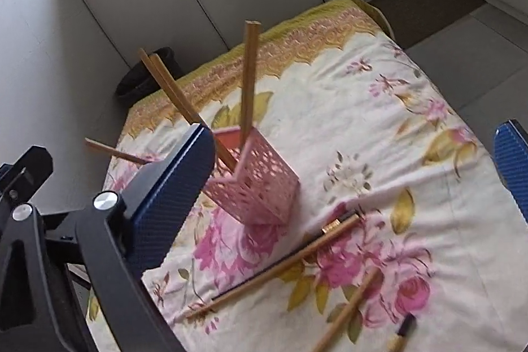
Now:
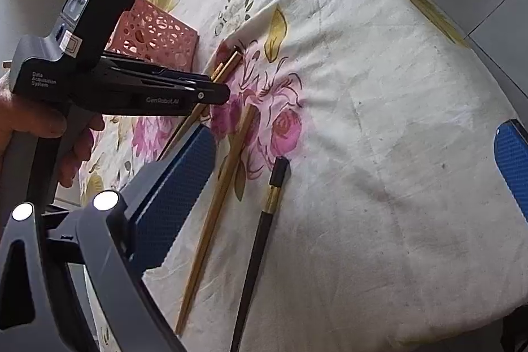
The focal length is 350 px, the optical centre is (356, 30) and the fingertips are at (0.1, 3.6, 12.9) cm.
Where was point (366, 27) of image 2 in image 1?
[496, 223]
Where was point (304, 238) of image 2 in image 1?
out of view
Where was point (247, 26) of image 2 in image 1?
[370, 196]
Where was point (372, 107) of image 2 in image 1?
[499, 284]
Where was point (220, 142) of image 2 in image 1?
[331, 290]
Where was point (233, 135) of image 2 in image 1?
[349, 288]
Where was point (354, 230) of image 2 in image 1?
out of view
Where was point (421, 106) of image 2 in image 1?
out of view
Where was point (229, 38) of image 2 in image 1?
[349, 201]
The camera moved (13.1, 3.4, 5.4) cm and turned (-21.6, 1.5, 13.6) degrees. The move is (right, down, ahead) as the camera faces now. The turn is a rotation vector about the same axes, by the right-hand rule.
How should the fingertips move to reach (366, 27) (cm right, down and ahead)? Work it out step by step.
Same point in image 1: (496, 223)
Lens distortion: too large to triangulate
Estimated depth: about 24.1 cm
Right of the camera = (x - centre x) * depth / focal length = (366 - 356) * 24.1 / 350 = 0.7 cm
Down from the camera = (y - centre y) * depth / focal length = (27 - 30) * 24.1 / 350 = -0.2 cm
From the fingertips = (right, down, depth) - fingertips = (0.7, -0.2, 24.1) - (0.1, 3.6, 12.9) = (0.6, -3.8, 11.2) cm
If I closed now, would that point be between the fingertips? no
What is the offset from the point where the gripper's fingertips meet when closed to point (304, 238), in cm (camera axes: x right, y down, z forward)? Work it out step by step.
Same point in image 1: out of view, so can't triangulate
Estimated depth: about 18.9 cm
Right of the camera: about -3.2 cm
Down from the camera: about 13.0 cm
From the fingertips = (right, down, depth) - fingertips = (-3.2, 13.0, 18.9) - (0.1, 3.6, 12.9) = (-3.3, 9.4, 6.0) cm
If I closed now, would that point be between the fingertips? no
